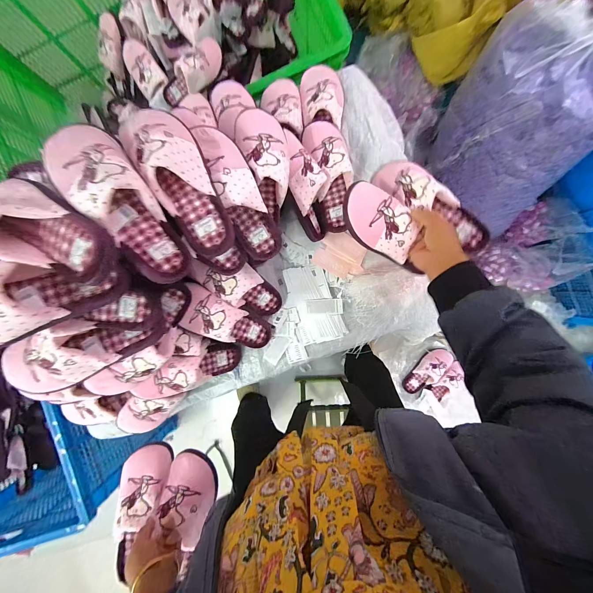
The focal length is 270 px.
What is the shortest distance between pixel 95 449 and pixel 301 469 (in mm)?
857

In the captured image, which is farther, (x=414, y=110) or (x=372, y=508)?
(x=414, y=110)

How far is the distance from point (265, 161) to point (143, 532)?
67.6 cm

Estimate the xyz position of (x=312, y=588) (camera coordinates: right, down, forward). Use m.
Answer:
(0.009, 0.168, 0.156)

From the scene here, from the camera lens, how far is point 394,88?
952 mm

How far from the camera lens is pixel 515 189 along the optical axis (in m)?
0.846

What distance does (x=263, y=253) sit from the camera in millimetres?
526

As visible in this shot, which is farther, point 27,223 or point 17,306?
point 27,223

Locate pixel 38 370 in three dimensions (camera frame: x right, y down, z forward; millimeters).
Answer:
(-390, 113, 411)

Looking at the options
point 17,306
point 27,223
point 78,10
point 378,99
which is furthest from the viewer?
point 78,10

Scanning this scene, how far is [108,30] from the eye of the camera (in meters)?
0.859

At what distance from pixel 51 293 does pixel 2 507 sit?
1150 millimetres

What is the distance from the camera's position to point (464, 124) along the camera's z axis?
829 millimetres

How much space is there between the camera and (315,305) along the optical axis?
67.0cm

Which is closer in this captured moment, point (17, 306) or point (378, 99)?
point (17, 306)

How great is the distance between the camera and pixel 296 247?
682mm

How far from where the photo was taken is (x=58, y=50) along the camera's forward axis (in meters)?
0.959

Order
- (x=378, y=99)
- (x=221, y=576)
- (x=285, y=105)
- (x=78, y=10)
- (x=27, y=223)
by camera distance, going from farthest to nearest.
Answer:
1. (x=78, y=10)
2. (x=378, y=99)
3. (x=285, y=105)
4. (x=27, y=223)
5. (x=221, y=576)

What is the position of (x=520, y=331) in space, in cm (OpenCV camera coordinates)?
(26.7, 4.2, 32.3)

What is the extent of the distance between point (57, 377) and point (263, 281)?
0.395 m

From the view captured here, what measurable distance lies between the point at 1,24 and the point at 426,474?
154.9 cm

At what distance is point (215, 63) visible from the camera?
0.831 meters

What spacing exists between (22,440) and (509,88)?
1.998 metres
